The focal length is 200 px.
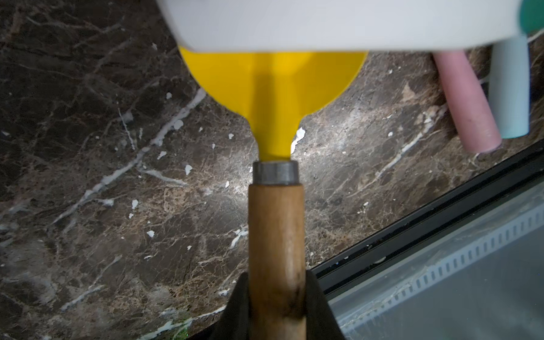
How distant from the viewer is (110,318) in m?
0.215

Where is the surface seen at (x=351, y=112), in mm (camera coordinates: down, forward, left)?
(-48, 181, -71)

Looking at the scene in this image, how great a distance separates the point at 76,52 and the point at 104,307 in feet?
0.721

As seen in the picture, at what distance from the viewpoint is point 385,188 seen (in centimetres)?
21.6

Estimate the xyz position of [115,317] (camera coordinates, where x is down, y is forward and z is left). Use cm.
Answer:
(14.4, 21.6, 16.2)

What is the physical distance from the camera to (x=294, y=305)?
72mm

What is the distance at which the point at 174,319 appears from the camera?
9.05 inches

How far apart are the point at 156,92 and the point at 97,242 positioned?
0.453 feet

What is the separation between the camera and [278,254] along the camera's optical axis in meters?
0.070

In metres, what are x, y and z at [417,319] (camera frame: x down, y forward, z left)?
(0.204, 0.305, -0.214)

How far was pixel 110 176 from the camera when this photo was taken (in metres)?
0.166

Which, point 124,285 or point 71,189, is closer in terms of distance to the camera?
point 71,189

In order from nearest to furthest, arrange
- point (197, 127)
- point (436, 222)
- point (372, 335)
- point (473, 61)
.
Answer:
1. point (197, 127)
2. point (473, 61)
3. point (436, 222)
4. point (372, 335)

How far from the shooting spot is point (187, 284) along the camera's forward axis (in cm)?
21.6

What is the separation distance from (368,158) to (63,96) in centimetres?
25.0

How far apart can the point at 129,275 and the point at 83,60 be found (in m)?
0.177

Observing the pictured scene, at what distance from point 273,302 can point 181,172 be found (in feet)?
0.446

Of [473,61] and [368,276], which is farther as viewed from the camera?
[368,276]

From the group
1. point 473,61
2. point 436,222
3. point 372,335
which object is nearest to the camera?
point 473,61

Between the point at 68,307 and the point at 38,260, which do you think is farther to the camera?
the point at 68,307

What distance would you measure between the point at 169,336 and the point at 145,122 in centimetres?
22.7

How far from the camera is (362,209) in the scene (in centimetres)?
22.1

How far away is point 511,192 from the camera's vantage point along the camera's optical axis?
9.93 inches
